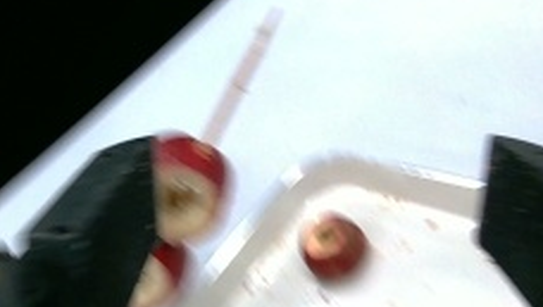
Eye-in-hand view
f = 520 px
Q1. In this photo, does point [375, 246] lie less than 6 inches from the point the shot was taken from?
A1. Nope.

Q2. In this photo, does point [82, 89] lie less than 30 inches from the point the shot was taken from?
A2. Nope.

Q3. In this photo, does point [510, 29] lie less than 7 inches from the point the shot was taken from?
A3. Nope.

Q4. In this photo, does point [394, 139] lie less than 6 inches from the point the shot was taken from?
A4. Nope.

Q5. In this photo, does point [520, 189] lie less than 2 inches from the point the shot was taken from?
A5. Nope.

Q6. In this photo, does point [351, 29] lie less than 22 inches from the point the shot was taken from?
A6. Yep.

